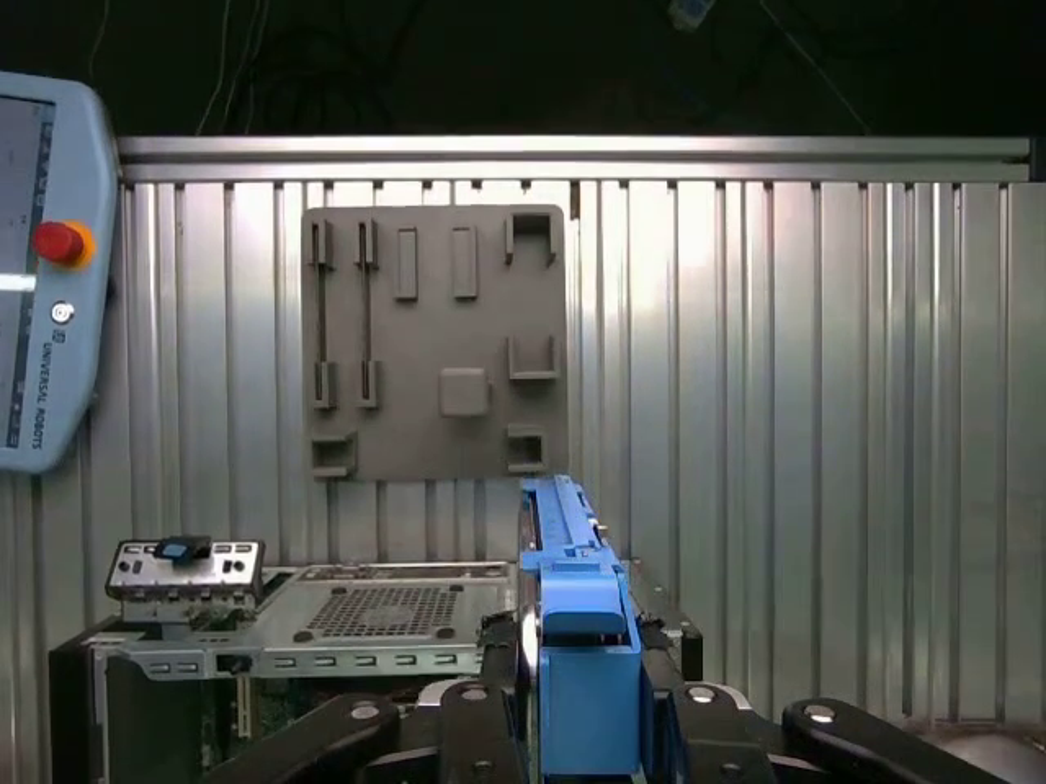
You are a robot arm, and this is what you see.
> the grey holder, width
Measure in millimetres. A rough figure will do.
205 mm
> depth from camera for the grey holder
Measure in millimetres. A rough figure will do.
513 mm
